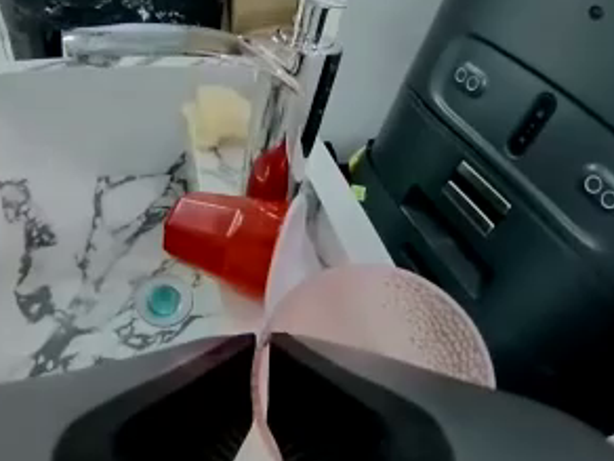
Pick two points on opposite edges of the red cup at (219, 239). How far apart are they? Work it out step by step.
True size ~ 5.2 cm
Edge pixels: (210, 275), (231, 195)
Size in pixels = sqrt((231 - 210)**2 + (275 - 195)**2) = 83 px
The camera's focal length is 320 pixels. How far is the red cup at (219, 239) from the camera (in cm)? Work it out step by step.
Depth = focal length * true size / size in pixels = 320 * 5.2 / 83 = 20.0 cm
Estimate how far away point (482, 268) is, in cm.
45.1
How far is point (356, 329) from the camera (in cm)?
13.6
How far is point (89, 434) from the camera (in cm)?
4.8
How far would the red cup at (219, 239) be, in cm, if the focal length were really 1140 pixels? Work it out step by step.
Depth = focal length * true size / size in pixels = 1140 * 5.2 / 83 = 71.4 cm
